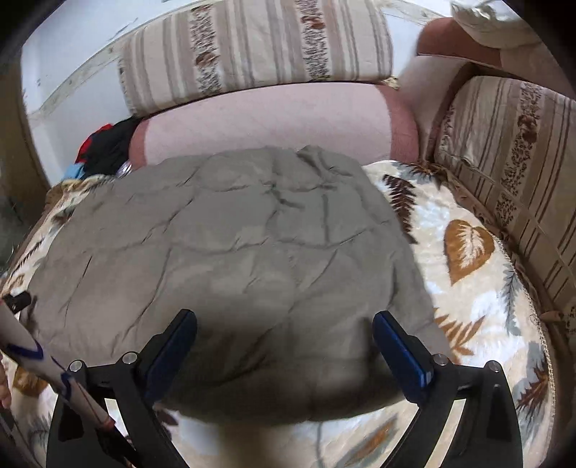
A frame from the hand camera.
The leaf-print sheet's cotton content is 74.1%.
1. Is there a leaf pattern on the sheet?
Yes, it has leaves.
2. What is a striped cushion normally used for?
Leaning or resting on
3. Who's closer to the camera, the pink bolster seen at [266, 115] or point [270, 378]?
Point [270, 378]
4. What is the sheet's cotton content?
The sheet's cotton content is 74.1%.
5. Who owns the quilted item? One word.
Unknown
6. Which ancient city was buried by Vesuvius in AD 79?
Pompeii was buried by the eruption of Vesuvius in AD 79.
